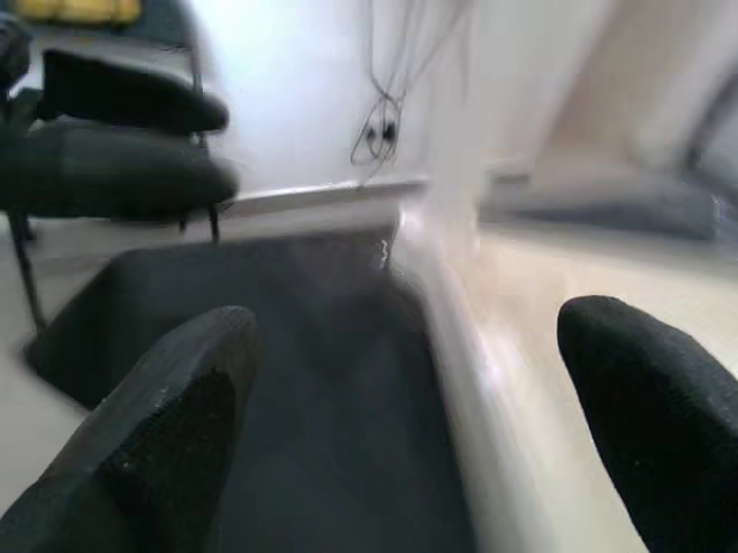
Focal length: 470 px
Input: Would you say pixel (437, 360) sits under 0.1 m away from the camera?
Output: no
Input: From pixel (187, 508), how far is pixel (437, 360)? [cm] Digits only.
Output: 23.4
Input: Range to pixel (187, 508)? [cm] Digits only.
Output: 6.8
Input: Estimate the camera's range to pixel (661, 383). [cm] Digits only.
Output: 6.9
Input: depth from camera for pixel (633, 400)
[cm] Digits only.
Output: 7.5
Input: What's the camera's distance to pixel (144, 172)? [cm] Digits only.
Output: 15.1
